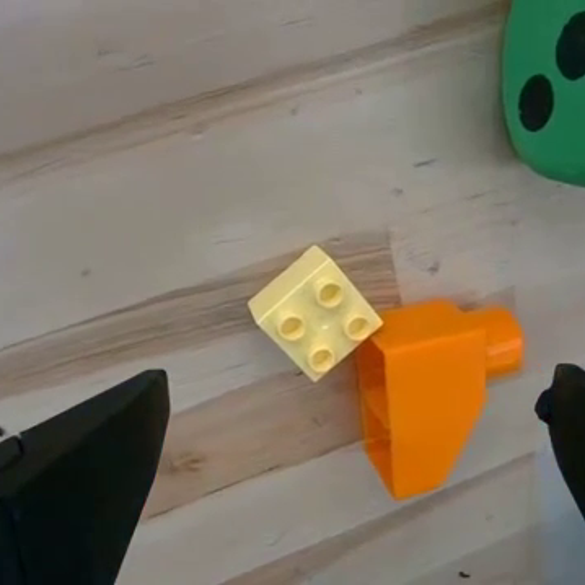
Someone wants to drag the yellow block @ [312, 312] to the orange block @ [424, 390]. Do they drag it right or left in the picture?
A: left
B: right
=> B
Does 10 centimeters of forward motion overshoot the orange block @ [424, 390], in terms of where the gripper's fingertips end up?
A: Yes
B: No
=> A
